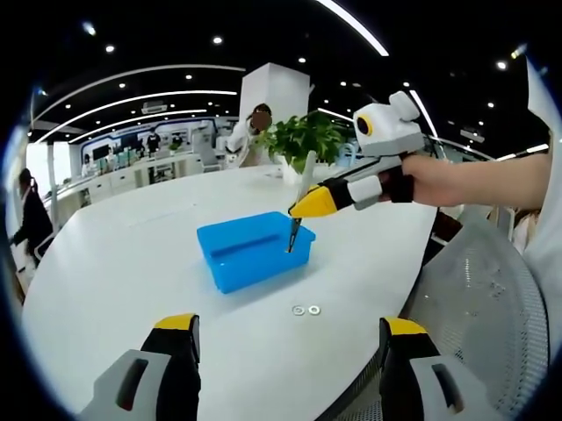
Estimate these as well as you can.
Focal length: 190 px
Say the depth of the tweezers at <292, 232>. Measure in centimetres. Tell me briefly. Around 21.1 centimetres.
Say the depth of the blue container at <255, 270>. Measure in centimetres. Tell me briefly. Around 24.9 centimetres.
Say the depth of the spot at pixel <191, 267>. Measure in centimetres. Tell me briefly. Around 28.0 centimetres.
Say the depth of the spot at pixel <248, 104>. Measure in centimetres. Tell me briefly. Around 274.6 centimetres.
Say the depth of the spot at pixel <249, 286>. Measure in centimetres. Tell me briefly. Around 25.6 centimetres.
